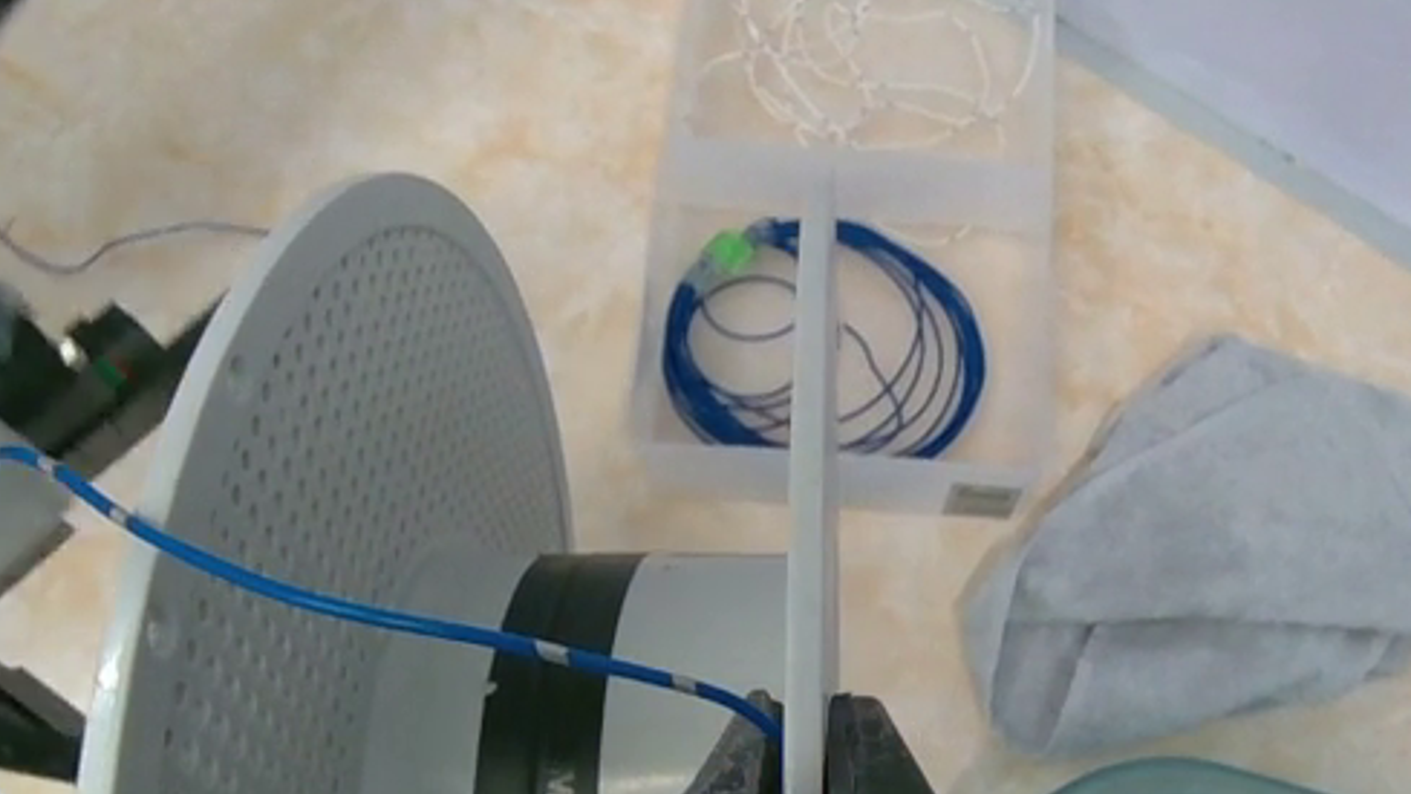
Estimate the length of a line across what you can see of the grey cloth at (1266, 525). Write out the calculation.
Actual size ≈ 16.0 cm
Edges: (1221, 338), (1309, 700)
Size in the image = sqrt((1309 - 1221)^2 + (700 - 338)^2) = 373 px
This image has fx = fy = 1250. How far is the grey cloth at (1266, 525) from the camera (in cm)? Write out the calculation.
Depth = focal length * actual size / size in the image = 1250 * 16.0 / 373 = 53.6 cm
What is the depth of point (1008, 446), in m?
0.561
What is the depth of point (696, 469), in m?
0.542
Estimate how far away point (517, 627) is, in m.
0.183
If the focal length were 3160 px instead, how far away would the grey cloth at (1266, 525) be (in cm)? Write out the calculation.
Depth = focal length * actual size / size in the image = 3160 * 16.0 / 373 = 135.5 cm
